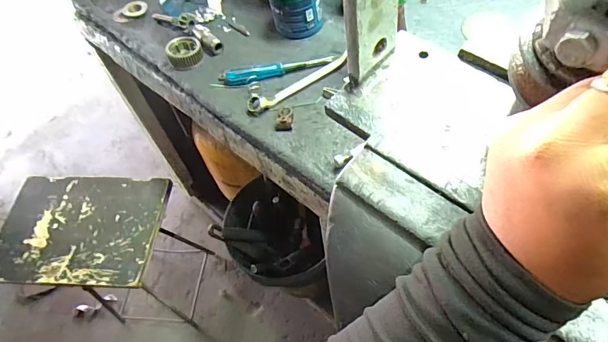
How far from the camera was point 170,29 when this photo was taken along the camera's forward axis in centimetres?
84.7

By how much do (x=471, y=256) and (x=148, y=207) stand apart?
92.4 centimetres

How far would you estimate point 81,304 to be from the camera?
4.556 feet

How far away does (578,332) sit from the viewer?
7.82 inches

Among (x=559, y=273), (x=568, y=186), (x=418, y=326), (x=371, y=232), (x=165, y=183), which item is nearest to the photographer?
(x=568, y=186)

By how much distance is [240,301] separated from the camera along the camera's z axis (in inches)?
53.39

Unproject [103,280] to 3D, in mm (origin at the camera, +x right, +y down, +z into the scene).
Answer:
(-431, 238, 903)

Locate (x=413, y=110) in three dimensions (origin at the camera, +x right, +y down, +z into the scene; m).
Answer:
(0.086, -0.047, 0.313)

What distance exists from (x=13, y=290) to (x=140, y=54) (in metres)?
1.110

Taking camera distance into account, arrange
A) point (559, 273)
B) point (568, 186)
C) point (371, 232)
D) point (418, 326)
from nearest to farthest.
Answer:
point (568, 186)
point (559, 273)
point (418, 326)
point (371, 232)

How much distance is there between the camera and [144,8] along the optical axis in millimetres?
904

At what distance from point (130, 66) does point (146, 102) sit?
0.975 ft

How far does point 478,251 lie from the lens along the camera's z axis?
0.178m

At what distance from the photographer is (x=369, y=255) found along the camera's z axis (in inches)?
10.27

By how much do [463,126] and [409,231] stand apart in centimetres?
9.9

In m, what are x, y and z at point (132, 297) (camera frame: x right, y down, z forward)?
(-0.568, 0.421, 1.376)

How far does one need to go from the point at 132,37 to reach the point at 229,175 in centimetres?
45.2

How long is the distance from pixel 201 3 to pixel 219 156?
1.375ft

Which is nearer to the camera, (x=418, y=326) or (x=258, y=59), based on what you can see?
(x=418, y=326)

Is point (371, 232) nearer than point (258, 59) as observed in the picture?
Yes

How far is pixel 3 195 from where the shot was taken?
169.9 cm

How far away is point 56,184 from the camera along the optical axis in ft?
3.460

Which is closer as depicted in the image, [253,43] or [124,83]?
[253,43]
